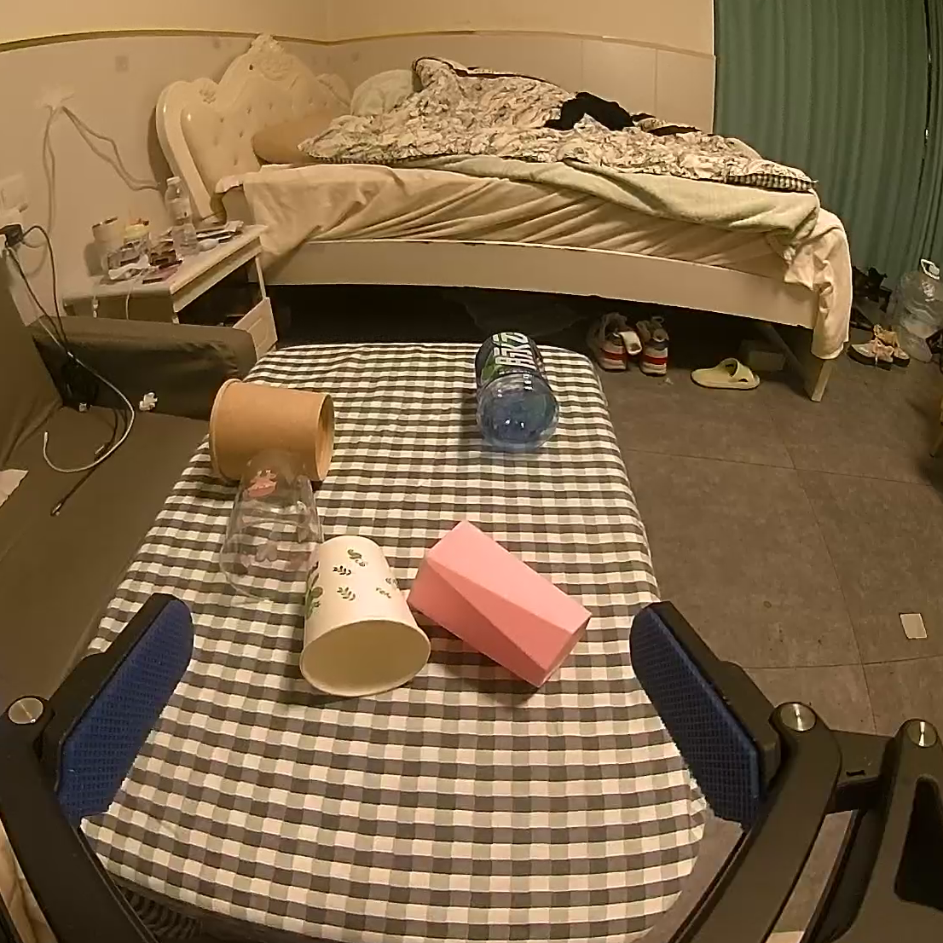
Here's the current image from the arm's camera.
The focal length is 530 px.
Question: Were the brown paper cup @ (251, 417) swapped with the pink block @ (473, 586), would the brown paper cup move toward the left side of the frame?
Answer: no

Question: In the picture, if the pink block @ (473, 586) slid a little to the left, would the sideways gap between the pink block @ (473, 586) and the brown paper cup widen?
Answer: no

